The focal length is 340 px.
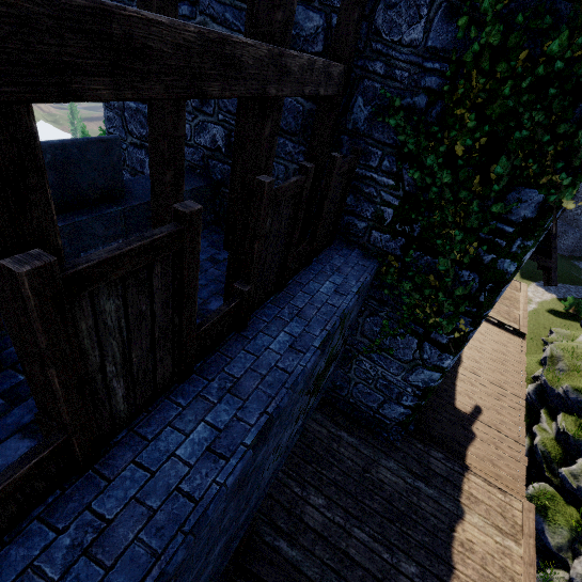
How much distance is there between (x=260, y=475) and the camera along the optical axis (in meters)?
3.90

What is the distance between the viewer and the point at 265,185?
3.14 metres

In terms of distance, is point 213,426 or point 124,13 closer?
point 124,13

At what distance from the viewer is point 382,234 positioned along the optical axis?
6161 mm

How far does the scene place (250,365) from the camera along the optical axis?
357cm

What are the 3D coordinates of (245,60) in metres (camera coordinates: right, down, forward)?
(-0.34, -1.72, 2.70)

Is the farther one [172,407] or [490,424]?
[490,424]

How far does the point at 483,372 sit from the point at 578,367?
9662 mm

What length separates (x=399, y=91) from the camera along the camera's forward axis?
520 centimetres

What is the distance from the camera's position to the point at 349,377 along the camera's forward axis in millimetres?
7895

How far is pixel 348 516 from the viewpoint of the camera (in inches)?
243

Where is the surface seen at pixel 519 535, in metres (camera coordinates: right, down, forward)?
(4.66, 4.99, 6.46)

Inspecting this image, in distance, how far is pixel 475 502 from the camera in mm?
6871

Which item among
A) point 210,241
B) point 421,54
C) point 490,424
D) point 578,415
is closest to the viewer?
point 421,54

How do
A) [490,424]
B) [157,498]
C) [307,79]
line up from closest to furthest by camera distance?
1. [157,498]
2. [307,79]
3. [490,424]

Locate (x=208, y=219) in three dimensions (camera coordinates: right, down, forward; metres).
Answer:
(-1.87, -1.61, 8.05)

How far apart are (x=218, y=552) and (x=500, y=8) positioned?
6.95 meters

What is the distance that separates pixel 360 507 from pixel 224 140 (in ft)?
25.5

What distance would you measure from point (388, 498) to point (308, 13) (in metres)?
8.68

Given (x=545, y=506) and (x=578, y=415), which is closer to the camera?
(x=545, y=506)

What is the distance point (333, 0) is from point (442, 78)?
6.54 ft

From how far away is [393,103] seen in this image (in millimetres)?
5114

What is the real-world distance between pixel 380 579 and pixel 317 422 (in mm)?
3090
